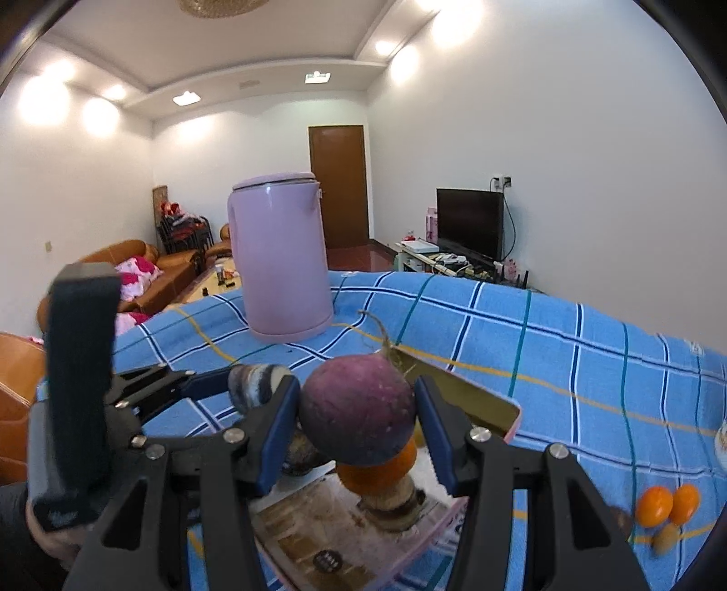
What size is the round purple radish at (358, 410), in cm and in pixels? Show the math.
True size ≈ 4.5 cm
Endpoints: (299, 416), (415, 405)
Size in pixels = √((415 - 299)² + (416 - 405)²) = 117 px
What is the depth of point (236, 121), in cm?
332.2
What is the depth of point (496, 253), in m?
1.573
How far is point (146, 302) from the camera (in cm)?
181.8
